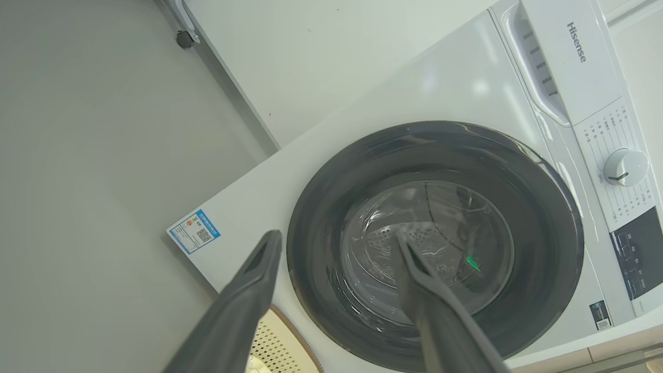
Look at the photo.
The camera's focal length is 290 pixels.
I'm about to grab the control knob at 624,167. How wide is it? 5.9 cm
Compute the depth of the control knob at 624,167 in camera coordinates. 38.4 cm
